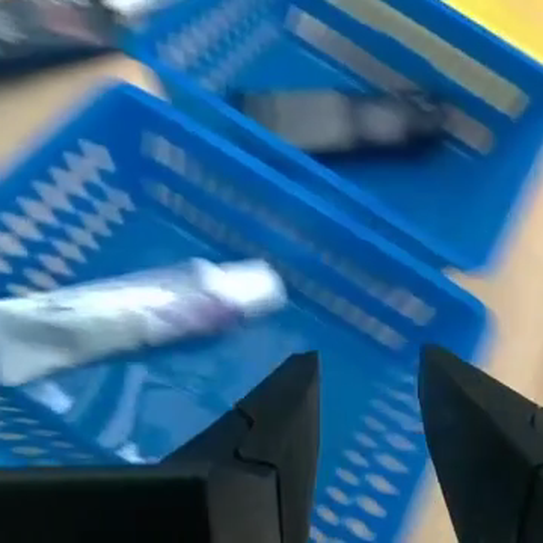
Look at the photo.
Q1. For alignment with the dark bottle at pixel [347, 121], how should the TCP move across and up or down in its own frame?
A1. Right by 0.1 inches; up by 1.8 inches.

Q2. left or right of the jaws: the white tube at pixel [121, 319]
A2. Left.

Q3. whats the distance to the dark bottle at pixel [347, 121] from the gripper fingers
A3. 5.7 inches.

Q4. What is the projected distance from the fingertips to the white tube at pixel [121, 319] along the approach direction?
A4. 2.2 inches.

